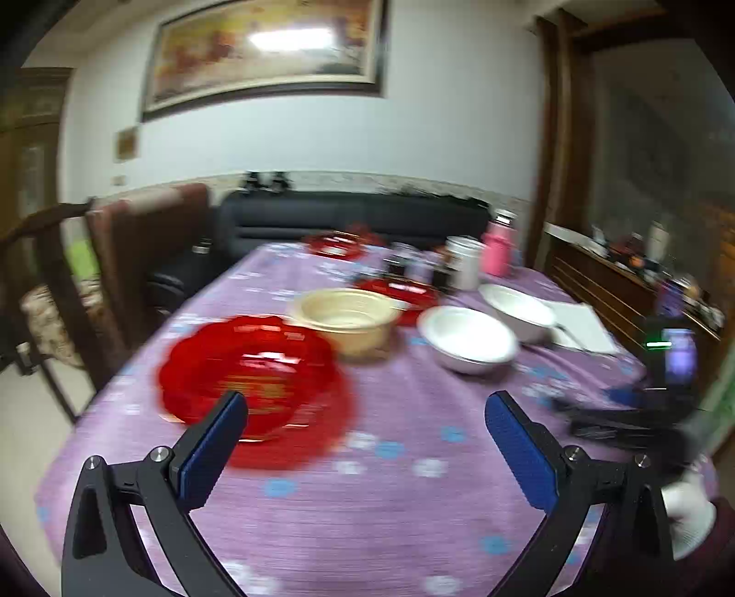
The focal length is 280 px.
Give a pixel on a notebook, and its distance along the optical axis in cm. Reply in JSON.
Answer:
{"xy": [581, 329], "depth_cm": 46.2}

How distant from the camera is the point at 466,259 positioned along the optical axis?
57.8cm

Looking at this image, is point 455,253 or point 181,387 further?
point 455,253

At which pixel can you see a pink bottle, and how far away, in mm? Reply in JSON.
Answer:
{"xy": [499, 250], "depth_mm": 686}

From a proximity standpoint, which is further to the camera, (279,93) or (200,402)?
(279,93)

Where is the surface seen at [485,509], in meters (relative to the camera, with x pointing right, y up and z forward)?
(0.101, -0.171, 0.180)

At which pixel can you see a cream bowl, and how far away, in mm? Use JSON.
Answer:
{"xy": [345, 317], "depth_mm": 443}

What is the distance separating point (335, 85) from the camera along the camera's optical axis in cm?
138.6

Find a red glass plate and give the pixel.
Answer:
(248, 368)

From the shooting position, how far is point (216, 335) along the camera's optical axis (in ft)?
1.030

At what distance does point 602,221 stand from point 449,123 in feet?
3.982

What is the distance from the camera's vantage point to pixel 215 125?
57.24 inches

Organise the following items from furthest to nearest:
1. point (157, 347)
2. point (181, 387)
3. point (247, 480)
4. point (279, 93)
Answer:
point (279, 93) → point (157, 347) → point (181, 387) → point (247, 480)

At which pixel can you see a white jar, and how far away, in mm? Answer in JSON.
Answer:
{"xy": [464, 269], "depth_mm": 587}

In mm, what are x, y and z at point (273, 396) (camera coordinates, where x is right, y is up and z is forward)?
(-99, -93, 278)

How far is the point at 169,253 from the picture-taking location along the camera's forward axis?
1.265m

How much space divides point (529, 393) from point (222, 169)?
6.847 feet

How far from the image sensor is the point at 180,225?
1328mm

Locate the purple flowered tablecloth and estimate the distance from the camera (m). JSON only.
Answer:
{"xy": [395, 459], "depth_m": 0.232}

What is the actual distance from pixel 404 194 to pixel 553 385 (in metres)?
1.608

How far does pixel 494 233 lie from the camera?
686 millimetres

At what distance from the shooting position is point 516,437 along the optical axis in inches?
3.10

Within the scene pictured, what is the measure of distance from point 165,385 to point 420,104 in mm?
1967
